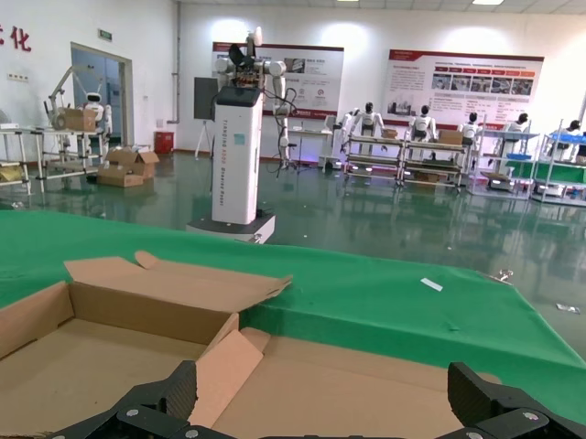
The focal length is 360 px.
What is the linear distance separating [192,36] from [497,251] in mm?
6243

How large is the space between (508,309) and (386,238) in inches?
112.64

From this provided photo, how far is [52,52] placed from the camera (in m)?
4.852

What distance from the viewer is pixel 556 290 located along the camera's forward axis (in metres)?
2.553

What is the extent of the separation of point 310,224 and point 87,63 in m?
4.498

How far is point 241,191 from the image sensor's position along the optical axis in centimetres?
257.5

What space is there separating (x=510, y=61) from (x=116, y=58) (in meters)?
6.393

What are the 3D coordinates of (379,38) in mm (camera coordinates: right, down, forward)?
(1438, -3115, 6059)

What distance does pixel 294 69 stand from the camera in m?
6.313

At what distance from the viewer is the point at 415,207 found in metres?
4.596

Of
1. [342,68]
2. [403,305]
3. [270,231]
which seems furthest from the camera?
[342,68]

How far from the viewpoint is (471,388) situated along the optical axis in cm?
13.1

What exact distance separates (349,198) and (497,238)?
73.06 inches

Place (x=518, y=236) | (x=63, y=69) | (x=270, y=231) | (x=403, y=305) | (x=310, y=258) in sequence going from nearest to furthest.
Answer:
(x=403, y=305) < (x=310, y=258) < (x=270, y=231) < (x=518, y=236) < (x=63, y=69)

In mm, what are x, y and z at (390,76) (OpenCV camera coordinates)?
(1648, -2511, 6159)

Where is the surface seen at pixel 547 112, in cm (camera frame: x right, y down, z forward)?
(412.4, -178.3, 580.1)

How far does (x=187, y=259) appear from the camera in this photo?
2.395 ft

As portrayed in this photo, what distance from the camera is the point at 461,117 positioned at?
238.74 inches

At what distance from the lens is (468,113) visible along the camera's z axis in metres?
6.032

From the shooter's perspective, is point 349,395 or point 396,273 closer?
point 349,395

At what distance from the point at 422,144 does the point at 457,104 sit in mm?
1214

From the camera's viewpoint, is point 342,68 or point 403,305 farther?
point 342,68
